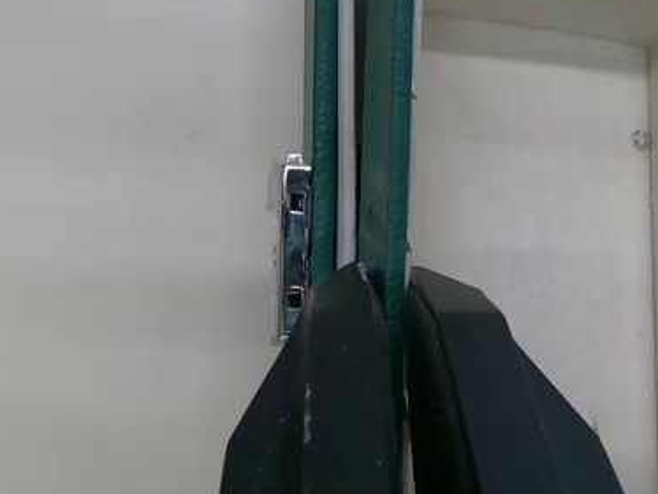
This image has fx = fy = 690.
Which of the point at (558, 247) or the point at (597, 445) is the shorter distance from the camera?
the point at (597, 445)

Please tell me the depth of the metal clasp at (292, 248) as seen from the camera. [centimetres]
about 10.9 cm

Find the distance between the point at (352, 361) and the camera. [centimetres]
about 7.1 cm

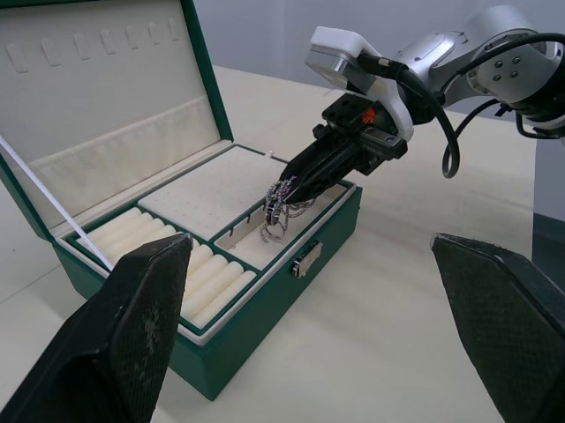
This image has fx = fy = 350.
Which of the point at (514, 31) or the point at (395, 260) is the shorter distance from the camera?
the point at (514, 31)

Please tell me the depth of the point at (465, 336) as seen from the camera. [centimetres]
about 8.3 cm

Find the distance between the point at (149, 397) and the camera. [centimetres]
about 6.9 cm

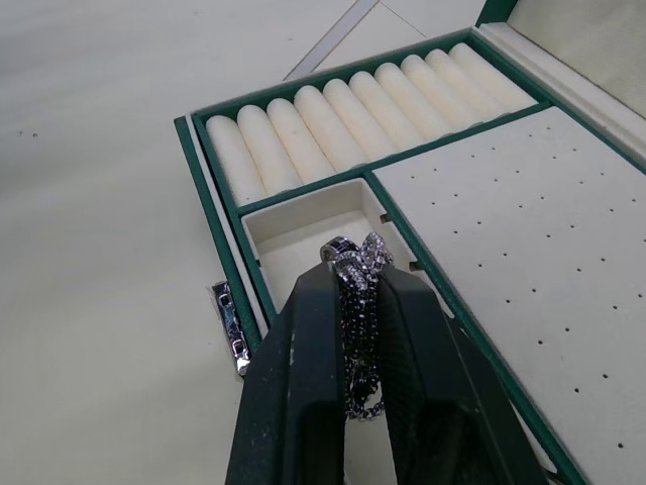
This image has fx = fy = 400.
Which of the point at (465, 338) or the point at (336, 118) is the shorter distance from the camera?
the point at (465, 338)

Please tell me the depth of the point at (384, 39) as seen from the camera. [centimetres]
about 29.5 cm

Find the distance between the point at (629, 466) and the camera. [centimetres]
about 9.1 cm

